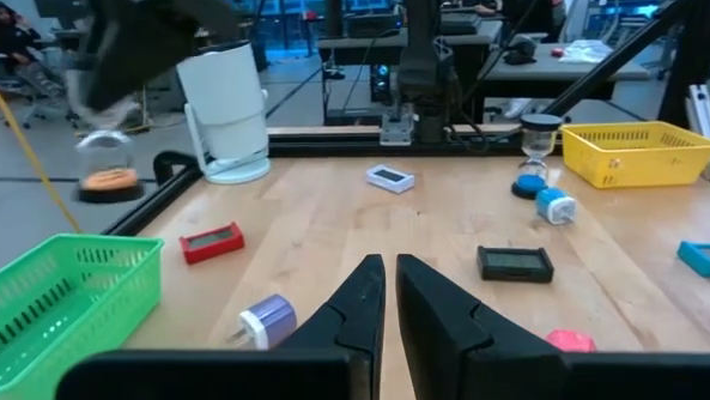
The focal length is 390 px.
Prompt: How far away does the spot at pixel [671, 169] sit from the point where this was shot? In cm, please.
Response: 49.8 cm.

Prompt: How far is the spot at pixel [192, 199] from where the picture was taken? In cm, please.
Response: It's roughly 53.3 cm from the lens.

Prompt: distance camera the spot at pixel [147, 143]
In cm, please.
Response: 333.8 cm from the camera.

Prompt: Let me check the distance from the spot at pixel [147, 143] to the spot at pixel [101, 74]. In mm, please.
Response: I'd say 3541 mm.

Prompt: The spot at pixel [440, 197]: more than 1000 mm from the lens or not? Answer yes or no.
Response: no

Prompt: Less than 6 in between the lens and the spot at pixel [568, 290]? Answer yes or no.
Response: no

